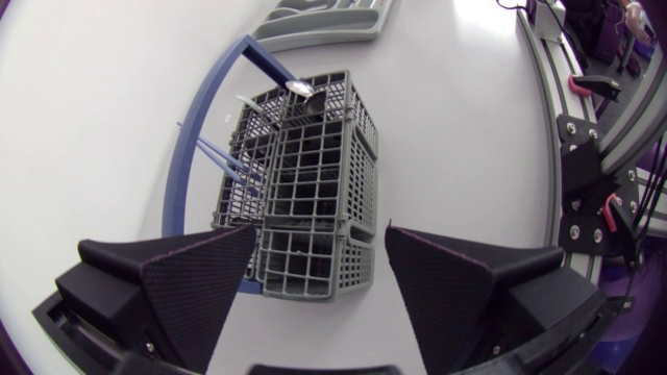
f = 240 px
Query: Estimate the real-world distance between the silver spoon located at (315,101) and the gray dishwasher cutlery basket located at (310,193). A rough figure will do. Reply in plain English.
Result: About 0.09 metres apart.
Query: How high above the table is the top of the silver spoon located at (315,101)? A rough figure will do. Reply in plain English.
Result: It reaches 0.14 metres.
